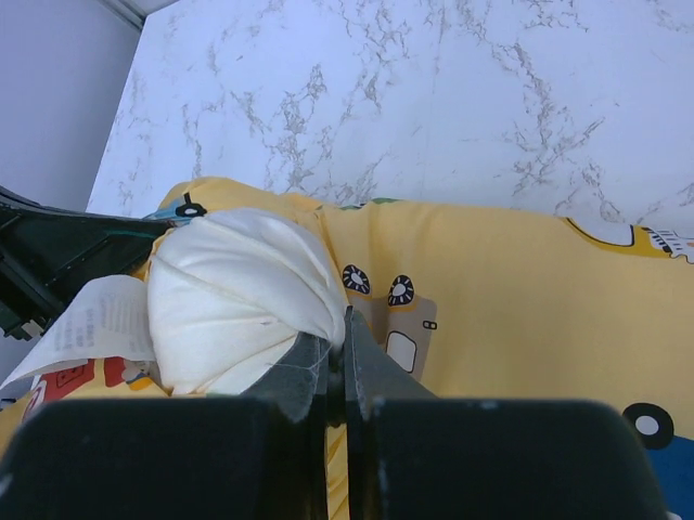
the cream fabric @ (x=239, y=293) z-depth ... 14 cm
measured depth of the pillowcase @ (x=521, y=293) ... 25 cm
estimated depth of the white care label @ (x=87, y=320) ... 17 cm
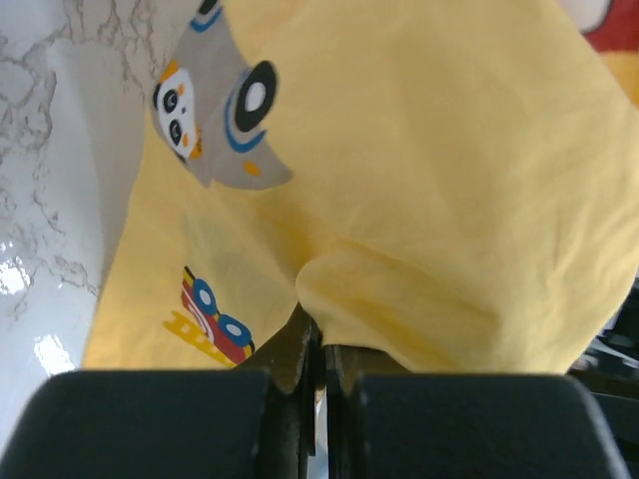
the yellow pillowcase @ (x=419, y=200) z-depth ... 15 cm
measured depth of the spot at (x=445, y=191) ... 15 cm
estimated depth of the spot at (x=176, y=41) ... 21 cm
